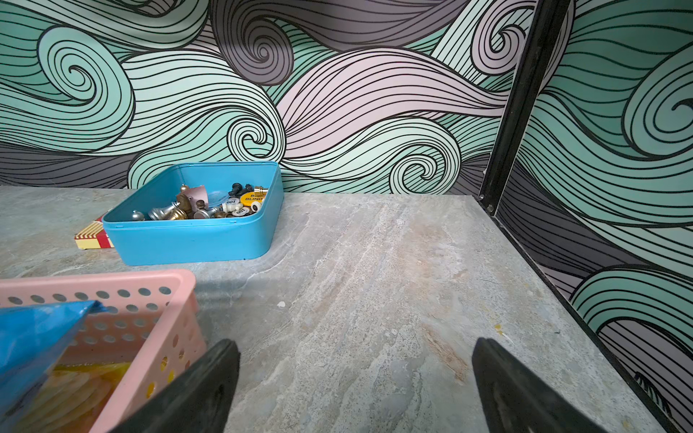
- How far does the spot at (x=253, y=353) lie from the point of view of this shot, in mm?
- about 220 millimeters
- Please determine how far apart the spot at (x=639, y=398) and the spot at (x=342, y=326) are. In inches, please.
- about 10.2 inches
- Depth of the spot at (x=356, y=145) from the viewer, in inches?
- about 18.8 inches
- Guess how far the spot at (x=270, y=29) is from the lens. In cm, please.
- about 39.1 centimeters
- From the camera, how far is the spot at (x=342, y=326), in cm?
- about 24.6 centimeters
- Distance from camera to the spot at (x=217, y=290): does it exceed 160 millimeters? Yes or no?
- yes
